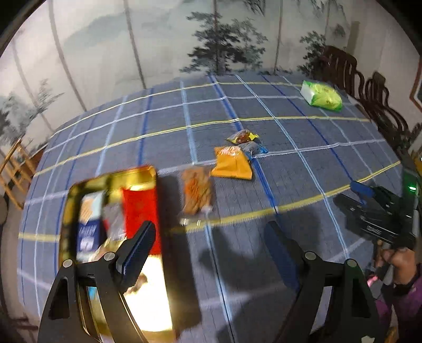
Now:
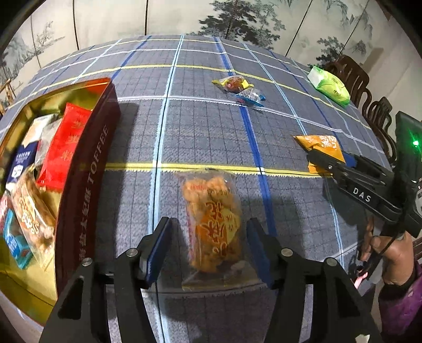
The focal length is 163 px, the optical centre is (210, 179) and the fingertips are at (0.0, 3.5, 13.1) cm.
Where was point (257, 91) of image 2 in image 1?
[262, 137]
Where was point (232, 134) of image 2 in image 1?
[251, 187]
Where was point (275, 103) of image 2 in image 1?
[278, 143]
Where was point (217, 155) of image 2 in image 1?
[244, 206]
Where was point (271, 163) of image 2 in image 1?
[282, 201]
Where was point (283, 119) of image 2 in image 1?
[287, 157]
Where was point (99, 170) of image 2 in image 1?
[168, 237]
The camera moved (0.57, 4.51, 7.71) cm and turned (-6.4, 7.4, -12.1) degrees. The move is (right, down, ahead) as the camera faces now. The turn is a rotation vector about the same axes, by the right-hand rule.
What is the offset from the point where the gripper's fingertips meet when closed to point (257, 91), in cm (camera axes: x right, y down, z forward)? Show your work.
Match in image 1: (262, 137)
Lens distortion: too large to triangulate
Estimated depth ≈ 20.0 cm
Right of the camera ≈ 6.7 cm
Down from the camera ≈ -12.5 cm
From the fingertips = (right, down, depth) - fingertips = (6.7, -12.5, 20.0) - (0.0, 3.5, 13.1) = (6.7, -16.0, 6.9) cm
Between the fingers? no
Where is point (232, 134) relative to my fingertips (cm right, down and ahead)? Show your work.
Match in image 1: (251, 187)
Lens distortion: small
Without the rotation = (251, 187) rotated by (6.4, -7.4, 12.1) degrees = (229, 175)
Parallax in y = 175 - 134 = 41 px
Pixels from centre = 175 - 179 = -4 px
Depth = (focal length * move down - pixels from centre * move ahead) / parallax = (163 * 4.51 - (-4) * 7.71) / 41 = (735.13 - (-30.84)) / 41 = 765.97 / 41 = 18.7 cm
Right of the camera ≈ 2.7 cm
Down from the camera ≈ -5.3 cm
From the fingertips = (right, down, depth) - fingertips = (2.7, -5.3, 18.7) - (0.0, 3.5, 13.1) = (2.7, -8.8, 5.6) cm
Between the fingers? no
